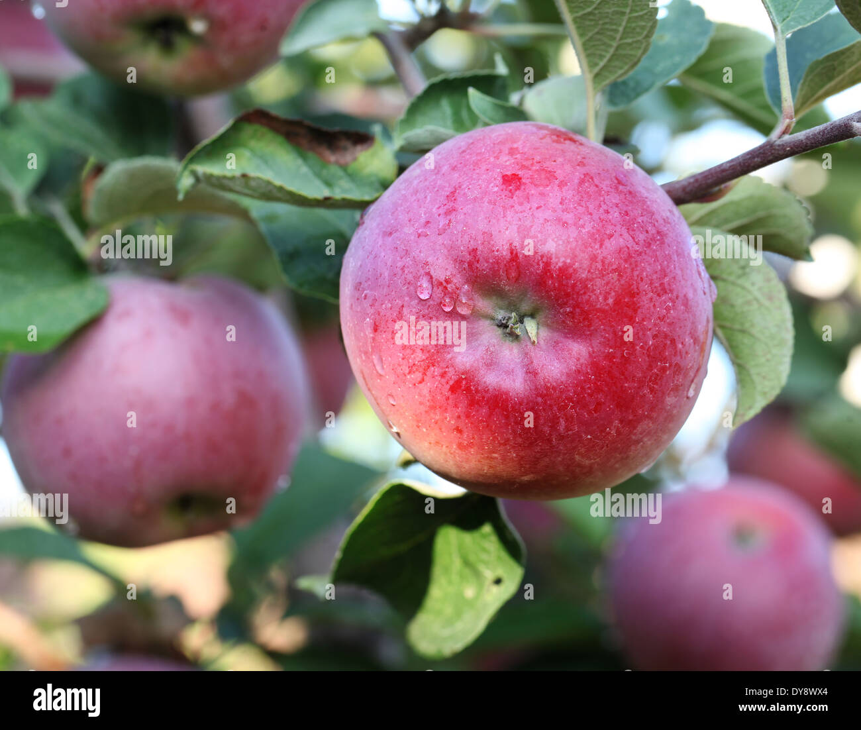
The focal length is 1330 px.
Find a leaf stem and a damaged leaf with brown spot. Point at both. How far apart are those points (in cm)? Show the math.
Leaf stem: at (783, 88), depth: about 26.3 cm
Damaged leaf with brown spot: at (290, 163), depth: about 28.0 cm
Gap in the image plane: about 10.0 cm
Depth gap = 28.0 - 26.3 = 1.7 cm
Distance = sqrt(gap in the image plane^2 + depth gap^2) = sqrt(10.0^2 + 1.7^2) = 10.1 cm
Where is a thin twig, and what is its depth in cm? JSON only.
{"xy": [403, 62], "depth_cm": 35.0}
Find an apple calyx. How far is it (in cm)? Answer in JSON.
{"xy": [174, 30], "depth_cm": 36.4}
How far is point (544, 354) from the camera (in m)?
0.25
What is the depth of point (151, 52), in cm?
36.8
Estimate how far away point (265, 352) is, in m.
0.37
